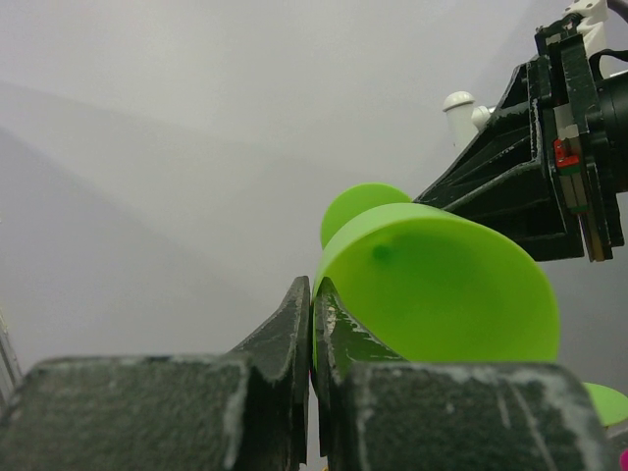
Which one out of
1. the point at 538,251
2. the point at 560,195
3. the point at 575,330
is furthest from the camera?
the point at 575,330

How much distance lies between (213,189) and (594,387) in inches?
20.20

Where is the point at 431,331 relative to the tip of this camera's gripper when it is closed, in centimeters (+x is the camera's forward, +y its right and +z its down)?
(1.9, 5.1, 2.3)

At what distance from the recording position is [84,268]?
566mm

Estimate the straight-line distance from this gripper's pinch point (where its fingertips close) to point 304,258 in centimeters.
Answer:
43.6

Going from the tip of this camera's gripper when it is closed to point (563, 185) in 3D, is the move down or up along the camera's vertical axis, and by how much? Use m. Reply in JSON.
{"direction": "up", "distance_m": 0.040}

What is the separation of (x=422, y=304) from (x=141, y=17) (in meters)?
0.60

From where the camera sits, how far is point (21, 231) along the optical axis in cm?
55.7

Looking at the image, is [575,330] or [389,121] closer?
[389,121]

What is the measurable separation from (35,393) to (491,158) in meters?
0.21

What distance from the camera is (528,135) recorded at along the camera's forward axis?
19.6 centimetres

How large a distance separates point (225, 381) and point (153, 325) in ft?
1.99

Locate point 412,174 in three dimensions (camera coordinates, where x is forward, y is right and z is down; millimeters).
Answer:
(594, 143, -94)

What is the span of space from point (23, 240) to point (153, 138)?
24.4 cm

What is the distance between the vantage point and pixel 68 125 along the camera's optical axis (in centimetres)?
55.4

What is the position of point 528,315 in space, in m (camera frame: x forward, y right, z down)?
(0.132, 0.072, 0.028)

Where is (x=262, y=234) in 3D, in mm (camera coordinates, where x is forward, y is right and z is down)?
(579, -87, -1)

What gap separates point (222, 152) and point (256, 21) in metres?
0.20

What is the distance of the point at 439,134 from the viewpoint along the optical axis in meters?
0.60

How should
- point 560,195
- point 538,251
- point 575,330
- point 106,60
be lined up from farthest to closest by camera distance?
point 575,330 > point 106,60 > point 538,251 > point 560,195

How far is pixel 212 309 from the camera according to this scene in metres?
0.58

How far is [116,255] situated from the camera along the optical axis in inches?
22.35

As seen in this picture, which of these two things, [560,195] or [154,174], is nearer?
[560,195]

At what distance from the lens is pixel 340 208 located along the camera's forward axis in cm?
27.6

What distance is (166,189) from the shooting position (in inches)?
22.36

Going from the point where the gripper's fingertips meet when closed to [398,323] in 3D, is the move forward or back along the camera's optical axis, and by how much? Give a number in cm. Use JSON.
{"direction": "forward", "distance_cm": 2.6}

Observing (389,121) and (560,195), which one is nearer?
(560,195)
